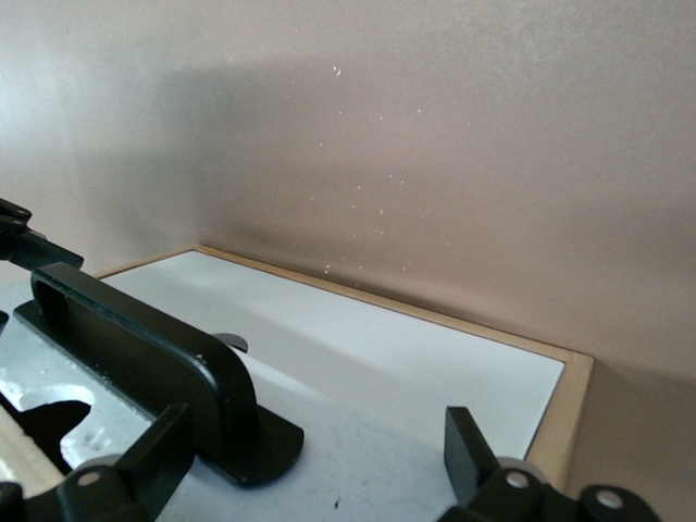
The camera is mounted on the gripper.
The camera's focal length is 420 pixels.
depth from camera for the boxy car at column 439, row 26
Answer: No boxy car in view, so I can't say.
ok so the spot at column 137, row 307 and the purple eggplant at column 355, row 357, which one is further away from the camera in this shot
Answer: This image doesn't seem to have a purple eggplant in it.
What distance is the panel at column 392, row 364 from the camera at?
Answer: It's roughly 0.225 meters from the lens.
